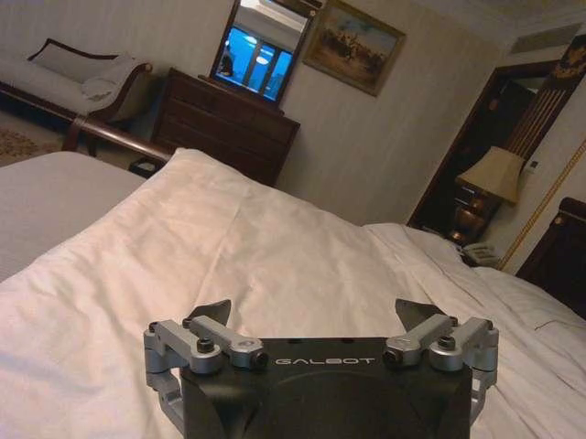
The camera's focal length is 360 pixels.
Question: Depth difference? pixel (530,99) vs. pixel (515,323).
Answer: 195 cm behind.

Question: Depth of pixel (486,147) from the viewer?
Answer: Approximately 335 cm.

Question: Is pixel (384,318) farther from the camera than pixel (548,121)? Answer yes or no.
Answer: No.

Question: Estimate the distance that separates pixel (130,79) and pixel (486,147).
Answer: It comes to 312 cm.

Question: From where this photo was taken, how far away is pixel (118,244)?
Answer: Roughly 77 cm.

Question: Please verify whether the lens is less than 400 cm from pixel (130,79). Answer yes or no.
Answer: Yes.

